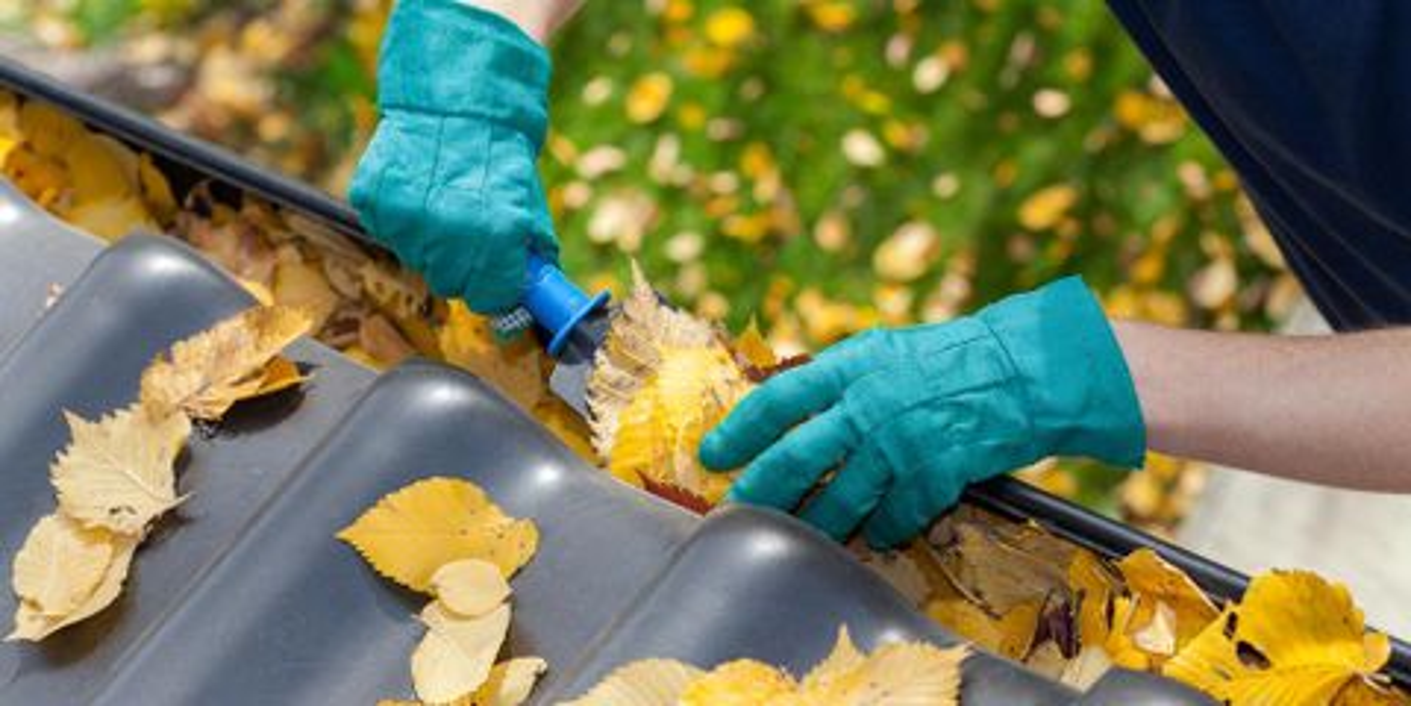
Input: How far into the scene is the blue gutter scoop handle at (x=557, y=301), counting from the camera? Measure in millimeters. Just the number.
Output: 1412
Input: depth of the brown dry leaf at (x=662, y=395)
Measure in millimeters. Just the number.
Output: 1327
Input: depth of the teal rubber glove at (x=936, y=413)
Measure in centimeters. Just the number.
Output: 135.4
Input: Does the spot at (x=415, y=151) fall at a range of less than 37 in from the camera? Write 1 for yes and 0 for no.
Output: 0
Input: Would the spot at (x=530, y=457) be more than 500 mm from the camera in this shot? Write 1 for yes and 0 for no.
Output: 1
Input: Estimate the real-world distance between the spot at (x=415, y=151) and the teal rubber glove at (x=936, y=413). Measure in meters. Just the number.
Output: 0.327
